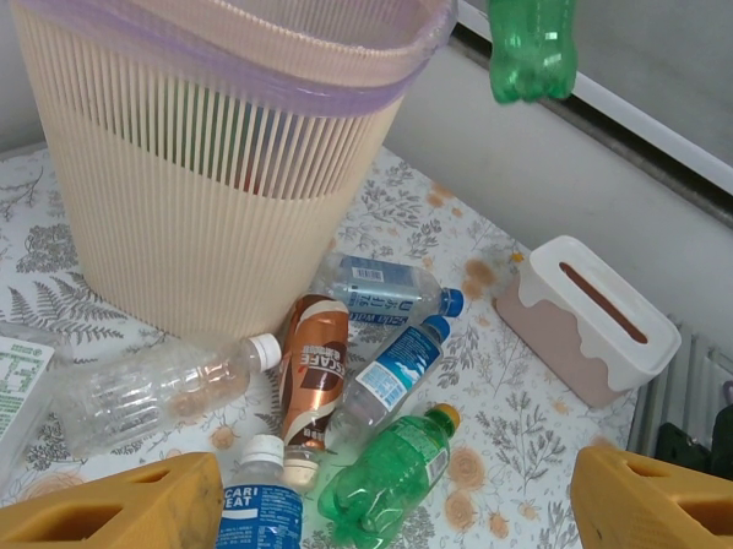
**Question:** Looking down the gripper's axis, how far ahead of the tips is the white label at <22, 358>?
a. 21 centimetres
b. 11 centimetres
**Answer:** a. 21 centimetres

**Question:** Where does the white label at <22, 358> sit laterally compared with the fingertips?
a. left: 26 centimetres
b. right: 26 centimetres
**Answer:** a. left: 26 centimetres

